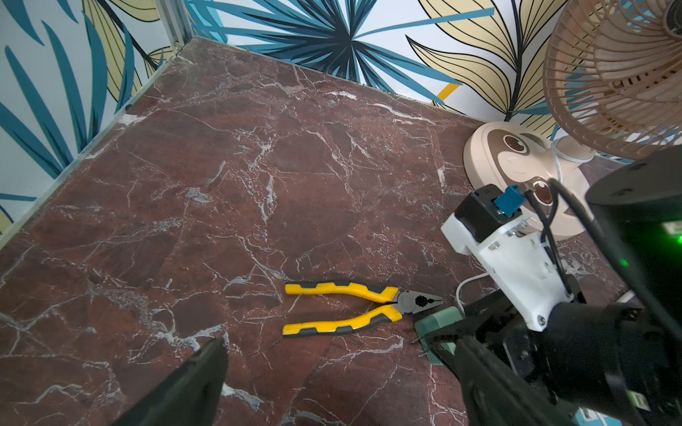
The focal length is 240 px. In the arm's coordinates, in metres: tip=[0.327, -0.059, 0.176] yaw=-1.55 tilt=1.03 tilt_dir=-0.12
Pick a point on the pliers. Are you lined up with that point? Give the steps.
Pliers: pixel (401, 302)
Spot straight below the gripper: (302, 358)
Gap right in the image ~ 0.103 m
Gap up in the image ~ 0.049 m
Image right, in the arm's axes = (cos(yaw), sin(yaw)) = (cos(-1.55), sin(-1.55)) = (0.021, -1.000)
Image up, in the arm's axes = (-sin(yaw), cos(yaw)) = (1.000, 0.021)
Move = gap right * image right + gap up * image up = 0.103 * (0.021, -1.000) + 0.049 * (1.000, 0.021) = (0.051, -0.102) m
Goal = tip + move = (0.327, -0.059) + (0.051, -0.102) = (0.378, -0.161) m
Length of the move = sqrt(0.051**2 + (-0.102)**2) = 0.114 m
Lined up (within 0.02 m)? 0.114 >= 0.02, so no
